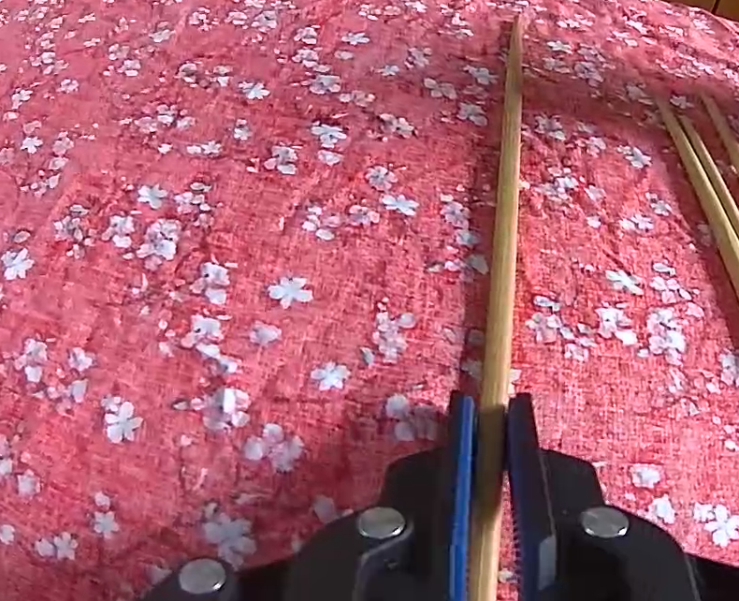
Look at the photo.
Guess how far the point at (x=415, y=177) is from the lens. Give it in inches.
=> Approx. 7.0 inches
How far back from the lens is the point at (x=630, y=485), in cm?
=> Approx. 12.0 centimetres
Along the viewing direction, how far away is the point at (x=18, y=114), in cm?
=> Approx. 20.1 centimetres
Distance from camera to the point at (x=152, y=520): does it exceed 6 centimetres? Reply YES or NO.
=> YES
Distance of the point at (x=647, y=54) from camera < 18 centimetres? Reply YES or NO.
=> NO
